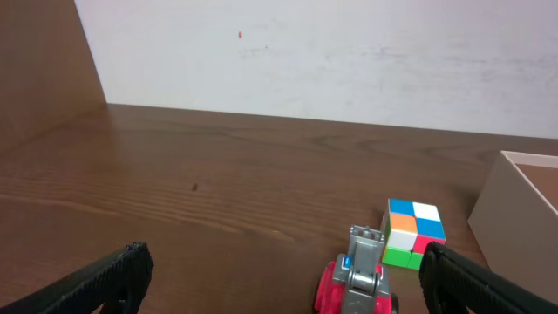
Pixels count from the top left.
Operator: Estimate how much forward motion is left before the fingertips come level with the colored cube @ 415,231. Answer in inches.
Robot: 5.5
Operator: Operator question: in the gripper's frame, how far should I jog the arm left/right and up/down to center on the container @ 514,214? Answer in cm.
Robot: right 21.6 and down 8.8
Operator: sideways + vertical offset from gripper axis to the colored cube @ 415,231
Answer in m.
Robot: right 0.128 and down 0.108
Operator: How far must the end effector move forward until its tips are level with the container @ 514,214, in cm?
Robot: 13.9
